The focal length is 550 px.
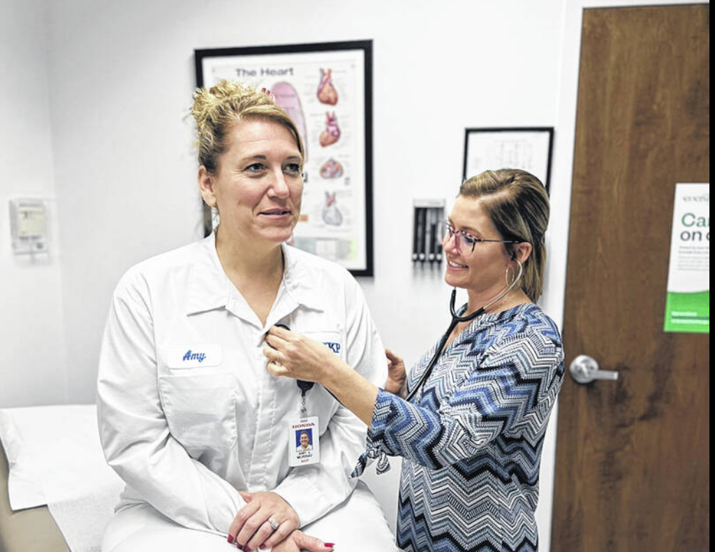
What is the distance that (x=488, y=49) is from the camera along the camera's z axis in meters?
1.80

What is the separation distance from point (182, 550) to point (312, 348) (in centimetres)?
47

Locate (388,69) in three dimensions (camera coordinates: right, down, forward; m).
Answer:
(0.11, -0.70, 1.86)

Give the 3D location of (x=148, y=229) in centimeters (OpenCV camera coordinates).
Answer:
(-79, -18, 209)

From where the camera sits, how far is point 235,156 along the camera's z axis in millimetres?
1204

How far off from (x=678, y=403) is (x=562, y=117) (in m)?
1.02

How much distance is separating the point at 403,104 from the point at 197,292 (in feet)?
3.35

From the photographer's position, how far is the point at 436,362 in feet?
4.19

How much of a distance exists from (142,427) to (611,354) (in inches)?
57.9

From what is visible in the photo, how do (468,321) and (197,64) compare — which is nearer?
(468,321)

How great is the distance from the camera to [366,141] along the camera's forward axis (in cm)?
189

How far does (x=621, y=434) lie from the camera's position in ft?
6.11

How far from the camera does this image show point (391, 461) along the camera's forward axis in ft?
6.53

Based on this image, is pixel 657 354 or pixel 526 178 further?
pixel 657 354

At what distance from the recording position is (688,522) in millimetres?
1879

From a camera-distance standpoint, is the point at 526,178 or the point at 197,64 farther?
the point at 197,64

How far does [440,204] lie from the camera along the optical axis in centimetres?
187

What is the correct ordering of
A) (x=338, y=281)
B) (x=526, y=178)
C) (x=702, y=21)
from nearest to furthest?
(x=526, y=178)
(x=338, y=281)
(x=702, y=21)

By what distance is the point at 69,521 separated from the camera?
1456mm

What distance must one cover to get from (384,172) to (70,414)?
52.2 inches

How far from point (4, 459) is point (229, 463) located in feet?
2.68

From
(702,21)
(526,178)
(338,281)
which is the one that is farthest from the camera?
(702,21)

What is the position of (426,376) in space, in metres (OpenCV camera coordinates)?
(0.16, 0.23, 1.27)
